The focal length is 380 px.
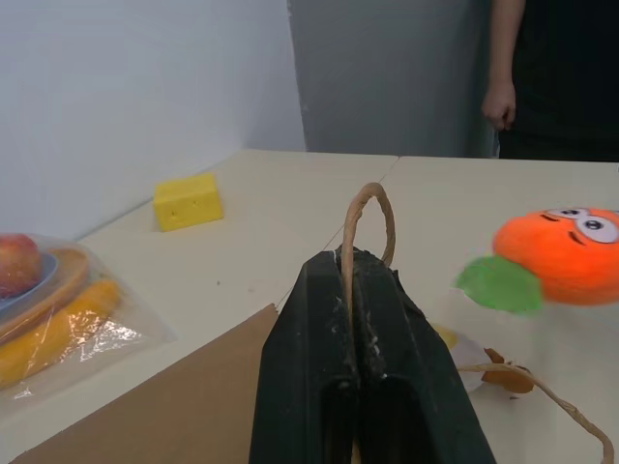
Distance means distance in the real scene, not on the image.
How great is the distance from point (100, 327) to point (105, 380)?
62mm

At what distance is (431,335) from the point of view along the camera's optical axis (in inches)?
2.57

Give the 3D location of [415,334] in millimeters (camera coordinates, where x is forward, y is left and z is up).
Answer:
(64, -17, -17)

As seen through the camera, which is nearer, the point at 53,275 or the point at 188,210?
the point at 53,275

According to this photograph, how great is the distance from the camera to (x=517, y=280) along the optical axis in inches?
8.50

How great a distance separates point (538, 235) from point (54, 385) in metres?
0.422

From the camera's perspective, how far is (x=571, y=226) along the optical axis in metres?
0.220

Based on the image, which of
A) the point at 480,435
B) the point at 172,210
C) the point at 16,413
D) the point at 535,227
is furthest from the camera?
the point at 172,210

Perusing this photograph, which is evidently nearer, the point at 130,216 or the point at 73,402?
the point at 73,402

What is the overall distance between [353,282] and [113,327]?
1.332 feet

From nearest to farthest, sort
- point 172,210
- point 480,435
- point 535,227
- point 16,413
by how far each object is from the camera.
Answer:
1. point 480,435
2. point 535,227
3. point 16,413
4. point 172,210

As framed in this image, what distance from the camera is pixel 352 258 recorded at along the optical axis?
7.9 cm

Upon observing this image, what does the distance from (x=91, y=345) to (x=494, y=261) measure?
1.245 feet

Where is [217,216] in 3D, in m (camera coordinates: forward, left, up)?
(0.638, 0.155, 0.028)

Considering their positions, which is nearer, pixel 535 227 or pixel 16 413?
pixel 535 227

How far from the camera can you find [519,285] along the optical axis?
213mm

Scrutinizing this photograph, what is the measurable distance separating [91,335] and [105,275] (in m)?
0.105

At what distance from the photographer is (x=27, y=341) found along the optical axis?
366 millimetres

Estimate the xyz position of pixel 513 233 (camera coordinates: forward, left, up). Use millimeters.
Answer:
(238, -126, 0)

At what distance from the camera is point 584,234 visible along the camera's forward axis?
214 mm

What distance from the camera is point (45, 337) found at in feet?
1.224

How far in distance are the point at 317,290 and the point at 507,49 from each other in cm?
106.1

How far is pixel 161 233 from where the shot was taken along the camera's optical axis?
62.4 cm
